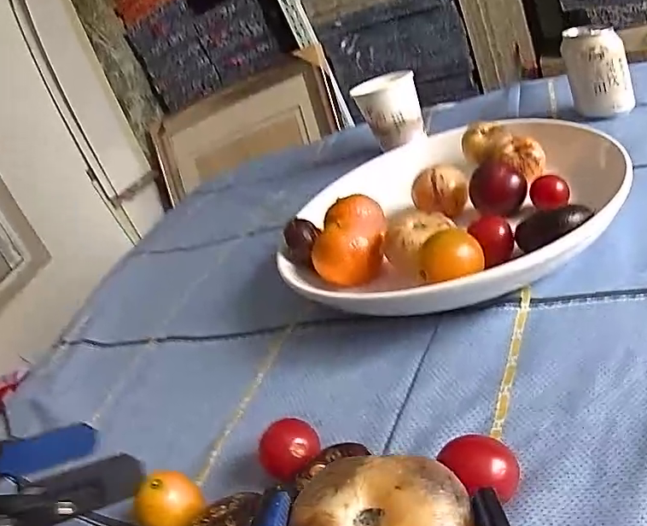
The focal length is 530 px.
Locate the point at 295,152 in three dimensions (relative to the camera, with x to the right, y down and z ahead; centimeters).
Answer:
(-4.2, -16.3, 76.2)

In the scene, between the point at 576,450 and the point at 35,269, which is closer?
the point at 576,450

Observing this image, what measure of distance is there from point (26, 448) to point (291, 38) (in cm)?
148.5

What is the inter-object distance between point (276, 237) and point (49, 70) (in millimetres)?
1374

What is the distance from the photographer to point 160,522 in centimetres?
21.9

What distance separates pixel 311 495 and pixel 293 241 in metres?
0.272

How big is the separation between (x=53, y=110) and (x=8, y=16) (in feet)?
1.229

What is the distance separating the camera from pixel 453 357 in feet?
0.864

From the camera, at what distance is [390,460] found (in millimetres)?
114

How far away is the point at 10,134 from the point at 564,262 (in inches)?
60.86

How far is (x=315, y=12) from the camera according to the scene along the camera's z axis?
1.396 m

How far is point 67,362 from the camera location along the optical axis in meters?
0.492

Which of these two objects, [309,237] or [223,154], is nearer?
[309,237]

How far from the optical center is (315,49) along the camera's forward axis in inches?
54.64

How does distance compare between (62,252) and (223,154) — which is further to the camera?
(223,154)

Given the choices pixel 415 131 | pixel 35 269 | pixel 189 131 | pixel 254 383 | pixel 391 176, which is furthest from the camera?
pixel 189 131

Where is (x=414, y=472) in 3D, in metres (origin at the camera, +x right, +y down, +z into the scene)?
(0.020, 0.046, 0.109)

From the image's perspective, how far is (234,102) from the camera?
152.7 cm

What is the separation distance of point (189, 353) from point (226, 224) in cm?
25.4

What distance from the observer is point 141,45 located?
1672 mm

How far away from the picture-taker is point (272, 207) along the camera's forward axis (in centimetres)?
60.0

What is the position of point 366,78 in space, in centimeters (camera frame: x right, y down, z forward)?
(11.1, -53.5, 145.4)

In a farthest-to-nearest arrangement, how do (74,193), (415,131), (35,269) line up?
(74,193), (35,269), (415,131)
